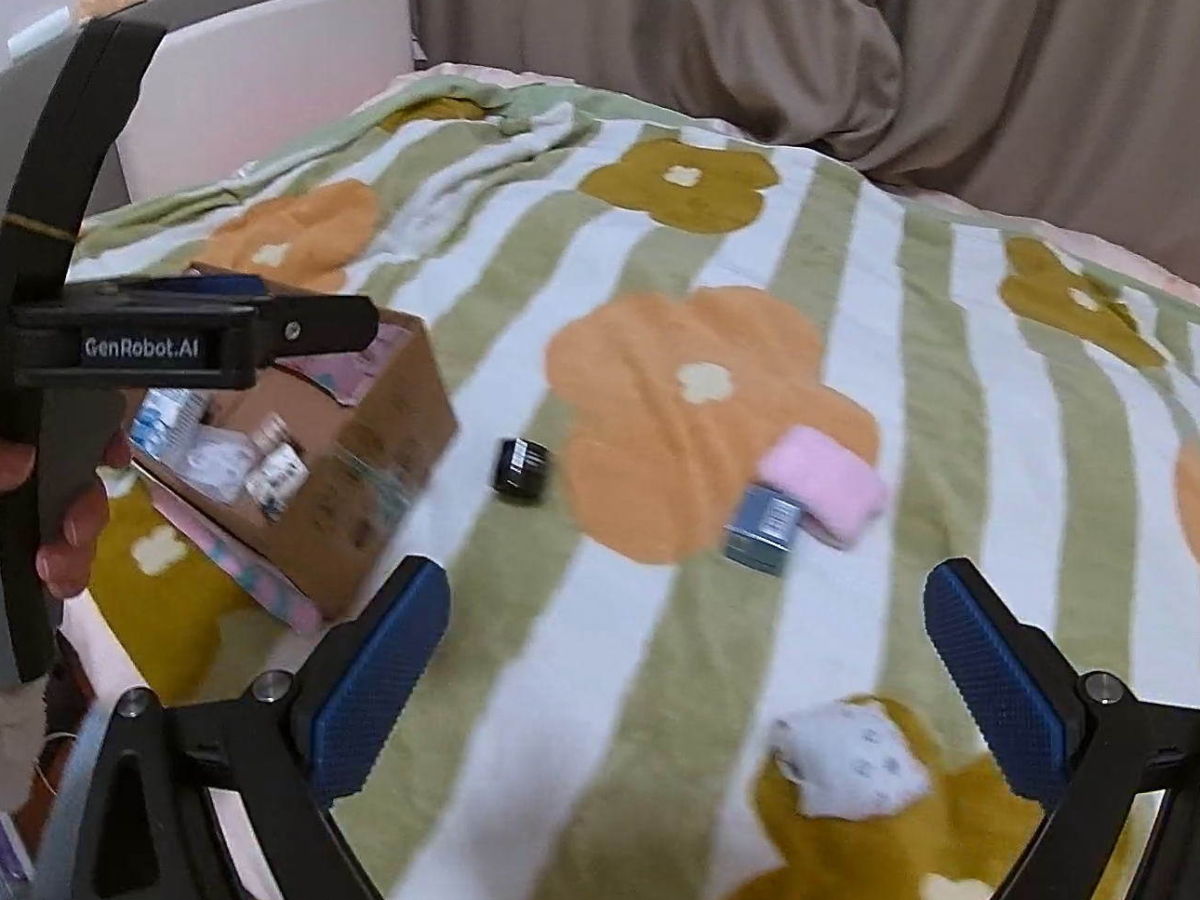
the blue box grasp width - 39 millimeters
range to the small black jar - 354 millimeters
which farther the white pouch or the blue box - the blue box
